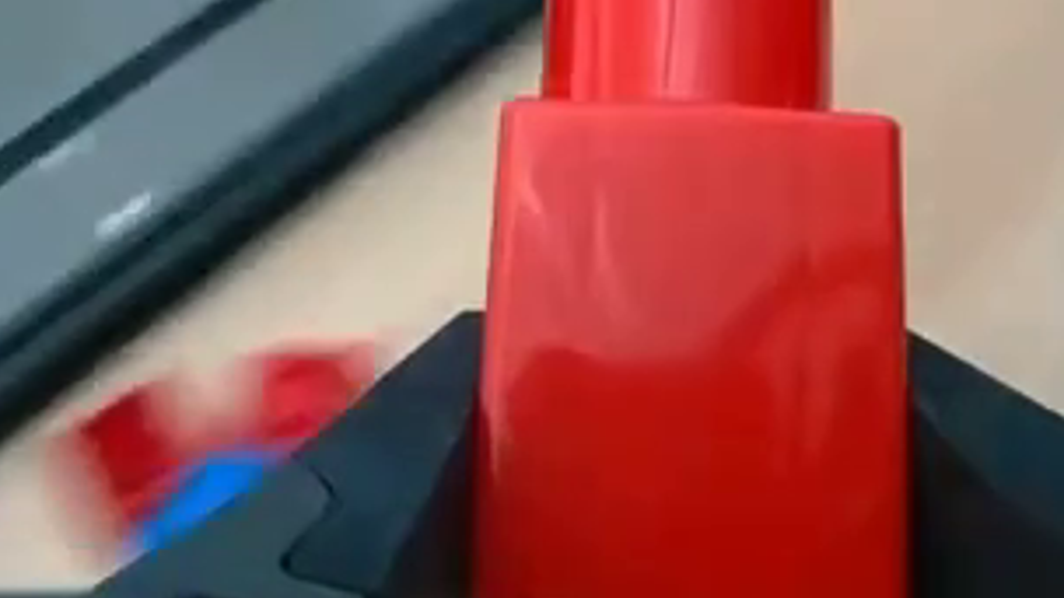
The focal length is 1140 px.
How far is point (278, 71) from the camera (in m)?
1.59
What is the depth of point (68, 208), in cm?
142.2
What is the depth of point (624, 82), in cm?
9.2
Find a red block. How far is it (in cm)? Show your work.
Location: (694, 361)
Edge pixels: (491, 269), (901, 269)
Apparent span = 901 - 491 = 410 px
Real span: about 3.1 cm
Depth = focal length * real span / apparent span = 1140 * 3.1 / 410 = 8.6 cm
